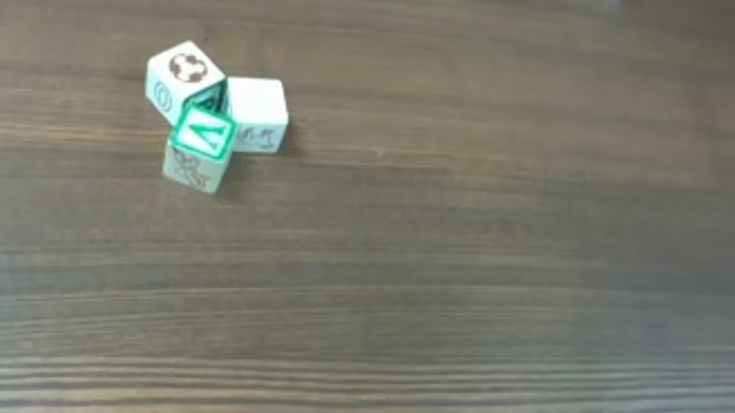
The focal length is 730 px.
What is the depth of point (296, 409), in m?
0.351
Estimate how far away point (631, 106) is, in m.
0.517
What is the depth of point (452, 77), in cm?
48.1
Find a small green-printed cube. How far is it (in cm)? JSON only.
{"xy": [206, 130], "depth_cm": 37.2}
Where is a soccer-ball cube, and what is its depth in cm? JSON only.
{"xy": [186, 77], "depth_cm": 38.4}
